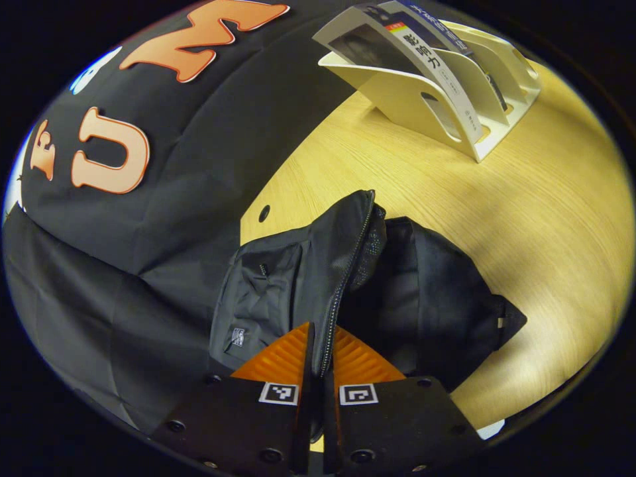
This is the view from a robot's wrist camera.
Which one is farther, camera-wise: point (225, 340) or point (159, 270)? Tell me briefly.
The more distant is point (159, 270).
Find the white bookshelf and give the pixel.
(411, 99)
